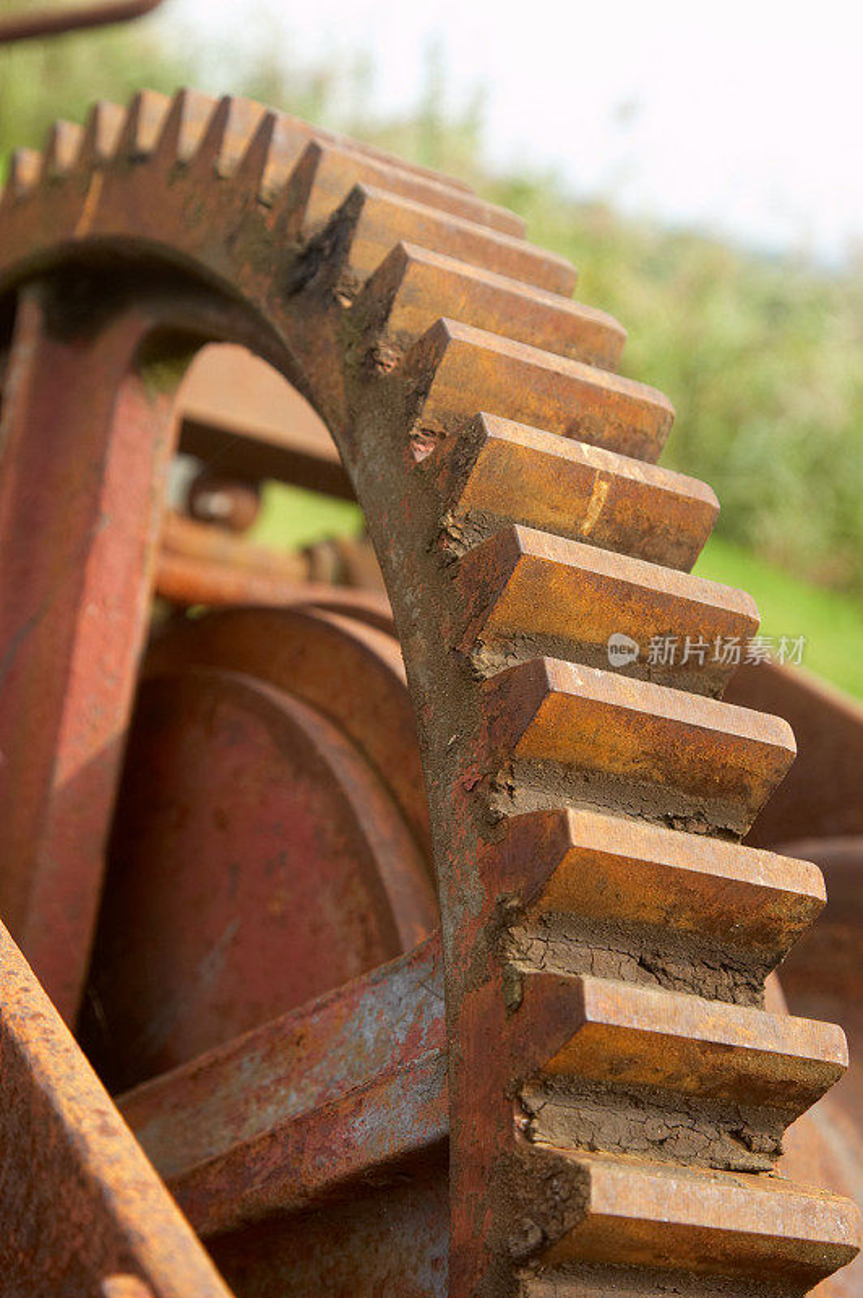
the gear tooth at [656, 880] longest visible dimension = 9.0 centimetres
